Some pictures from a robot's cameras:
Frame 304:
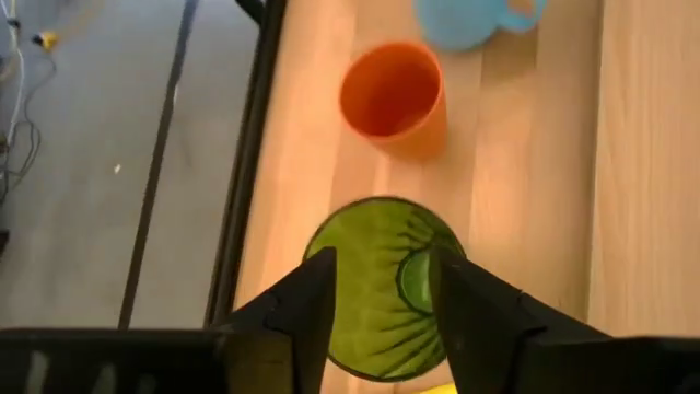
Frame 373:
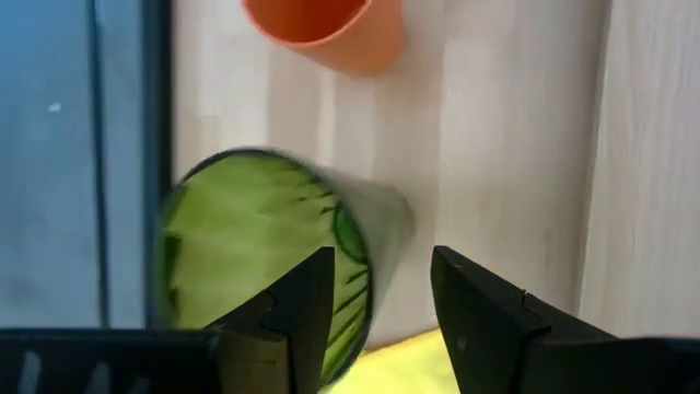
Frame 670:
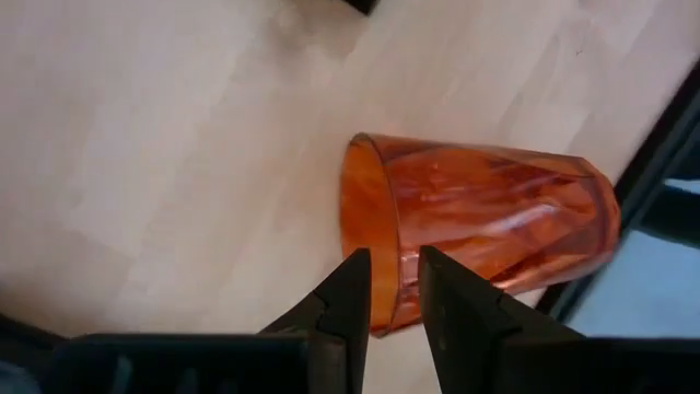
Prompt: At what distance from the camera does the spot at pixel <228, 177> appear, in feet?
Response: 0.6 feet

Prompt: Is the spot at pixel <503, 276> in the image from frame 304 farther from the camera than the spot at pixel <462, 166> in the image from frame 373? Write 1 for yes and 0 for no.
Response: 1

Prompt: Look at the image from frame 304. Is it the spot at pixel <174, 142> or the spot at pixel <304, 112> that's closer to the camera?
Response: the spot at pixel <304, 112>

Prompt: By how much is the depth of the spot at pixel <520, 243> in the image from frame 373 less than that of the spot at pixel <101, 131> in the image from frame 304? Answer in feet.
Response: 4.7 feet

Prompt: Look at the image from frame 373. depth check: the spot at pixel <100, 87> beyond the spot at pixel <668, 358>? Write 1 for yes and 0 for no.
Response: 1

